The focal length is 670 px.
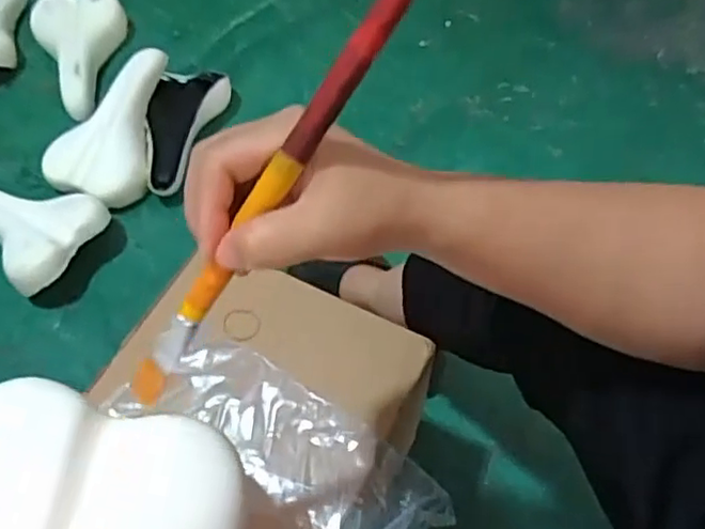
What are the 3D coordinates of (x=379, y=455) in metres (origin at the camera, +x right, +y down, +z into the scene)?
(0.020, 0.150, 0.532)

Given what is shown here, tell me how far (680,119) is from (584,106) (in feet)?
0.460

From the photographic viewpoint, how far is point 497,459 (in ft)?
2.562

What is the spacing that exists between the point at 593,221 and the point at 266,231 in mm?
158

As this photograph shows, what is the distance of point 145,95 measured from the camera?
3.332ft

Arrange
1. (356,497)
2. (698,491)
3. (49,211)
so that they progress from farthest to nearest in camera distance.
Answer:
(49,211) > (356,497) > (698,491)

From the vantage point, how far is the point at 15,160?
3.411ft

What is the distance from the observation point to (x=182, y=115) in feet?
3.506

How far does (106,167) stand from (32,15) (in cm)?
40.3

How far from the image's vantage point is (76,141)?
3.171ft

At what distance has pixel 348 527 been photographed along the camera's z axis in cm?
50.6

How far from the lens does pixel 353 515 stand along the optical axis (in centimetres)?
51.1

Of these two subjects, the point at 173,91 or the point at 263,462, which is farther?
the point at 173,91

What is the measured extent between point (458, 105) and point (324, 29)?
317 mm

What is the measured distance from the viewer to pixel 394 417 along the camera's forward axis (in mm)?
548

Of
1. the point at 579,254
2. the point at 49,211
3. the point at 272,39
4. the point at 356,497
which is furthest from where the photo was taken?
the point at 272,39

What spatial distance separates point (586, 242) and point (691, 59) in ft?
3.197

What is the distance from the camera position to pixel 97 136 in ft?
3.183

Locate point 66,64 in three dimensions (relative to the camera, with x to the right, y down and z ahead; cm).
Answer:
(-49.4, -34.5, 112.2)

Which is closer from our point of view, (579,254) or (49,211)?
(579,254)

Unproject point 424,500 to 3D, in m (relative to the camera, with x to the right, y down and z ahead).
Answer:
(0.054, 0.181, 0.521)

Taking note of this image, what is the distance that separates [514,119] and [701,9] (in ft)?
1.285

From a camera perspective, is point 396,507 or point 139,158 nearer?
point 396,507
